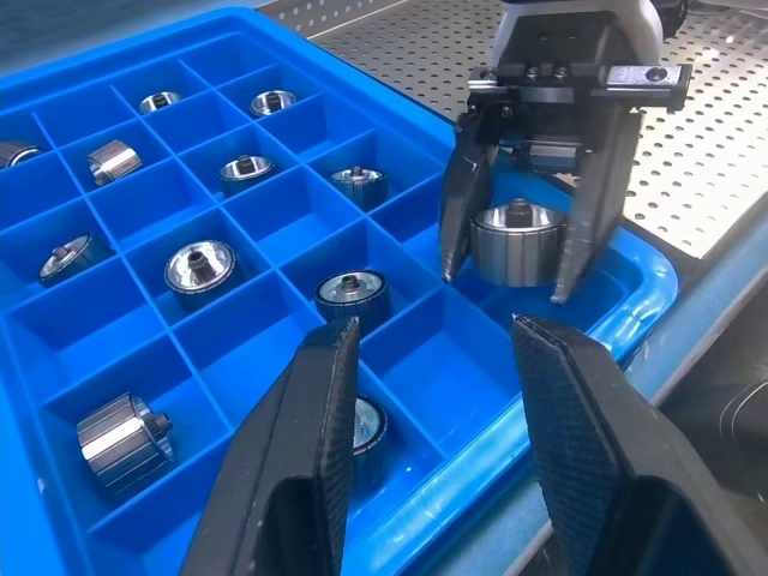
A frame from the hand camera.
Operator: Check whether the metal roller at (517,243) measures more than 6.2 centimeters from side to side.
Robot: no
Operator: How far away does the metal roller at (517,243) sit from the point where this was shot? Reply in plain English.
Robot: Looking through the camera, the metal roller at (517,243) is about 6 inches away.
